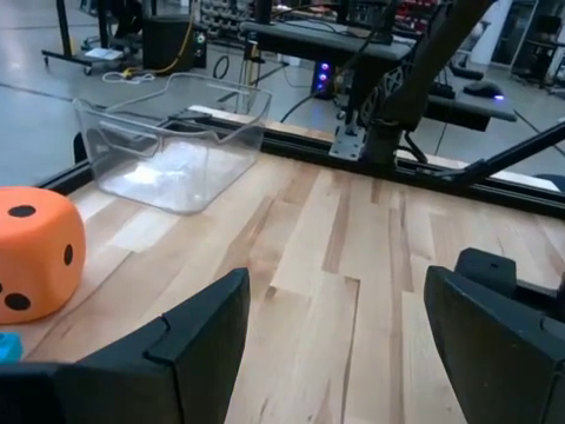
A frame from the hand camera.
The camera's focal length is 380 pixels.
front-most of the spot at pixel <466, 350>, the spot at pixel <27, 226> ... spot at pixel <466, 350>
the spot at pixel <426, 385> vs the spot at pixel <227, 230> nearer ... spot at pixel <426, 385>
viewer distance to the spot at pixel <239, 259> (cm) ... 40.2
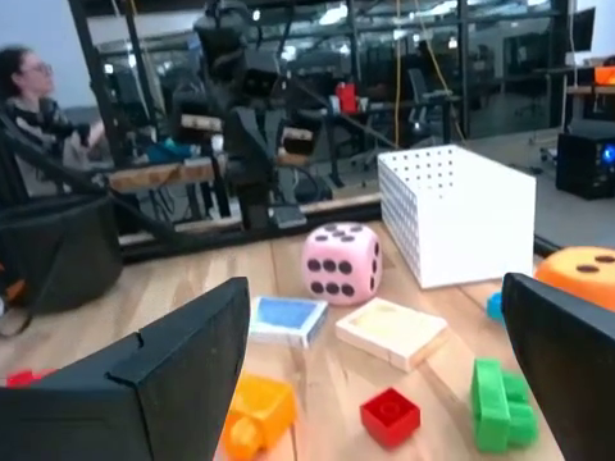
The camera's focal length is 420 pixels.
front-most of the spot at pixel <578, 44>, the spot at pixel <329, 41> ... spot at pixel <578, 44>
the spot at pixel <499, 69> vs the spot at pixel <16, 296> nearer ... spot at pixel <16, 296>
viewer distance to the spot at pixel <424, 121> (cm) ... 425.4
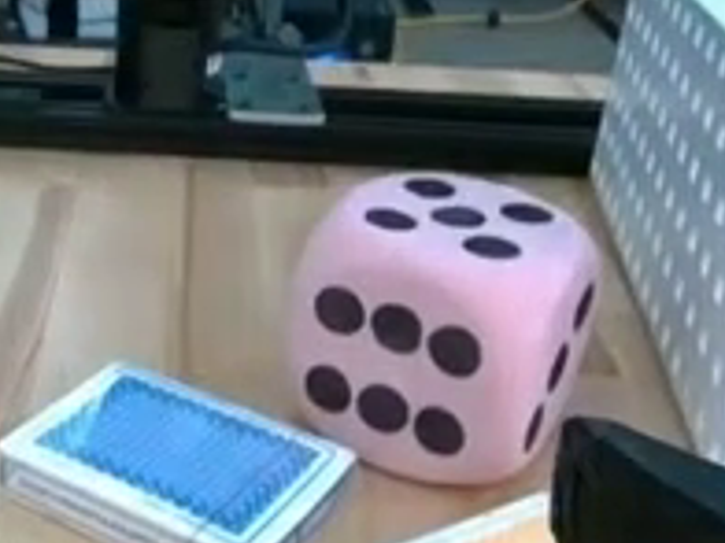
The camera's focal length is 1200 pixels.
front-most of the spot at pixel <615, 253>, the spot at pixel <249, 485> ... spot at pixel <249, 485>
the spot at pixel <301, 463> vs the spot at pixel <197, 94> nearer ... spot at pixel <301, 463>
viewer distance to the spot at pixel <682, 253> (cm) ... 48.2
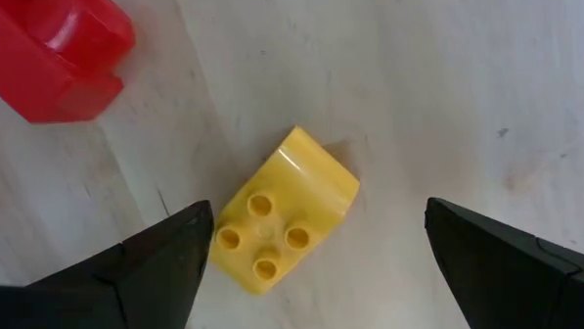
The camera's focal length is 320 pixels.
front-most of the spot at pixel <191, 228>, the spot at pixel <429, 312> ... spot at pixel <191, 228>
the spot at pixel <297, 321> vs the spot at pixel <502, 88> nearer ... spot at pixel <502, 88>
viewer distance to the spot at pixel <94, 195> (cm) ... 12.8
